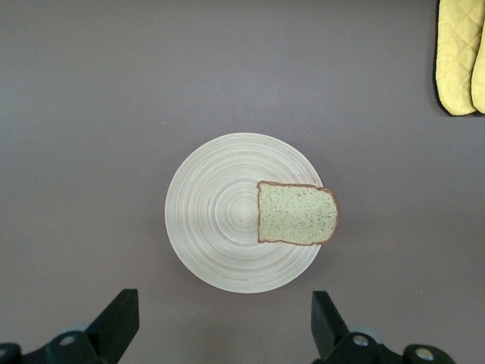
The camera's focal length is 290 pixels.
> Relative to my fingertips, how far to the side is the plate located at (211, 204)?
Left by 55 millimeters.
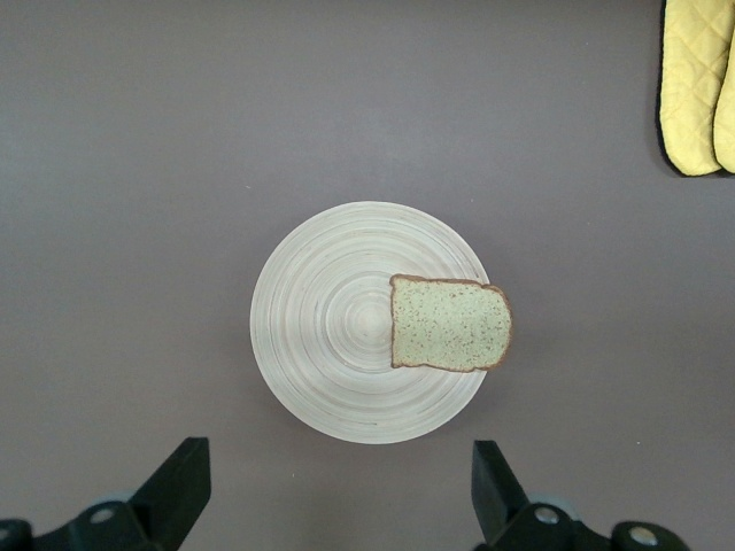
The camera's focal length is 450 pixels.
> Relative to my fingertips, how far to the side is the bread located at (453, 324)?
Right by 106 millimeters.
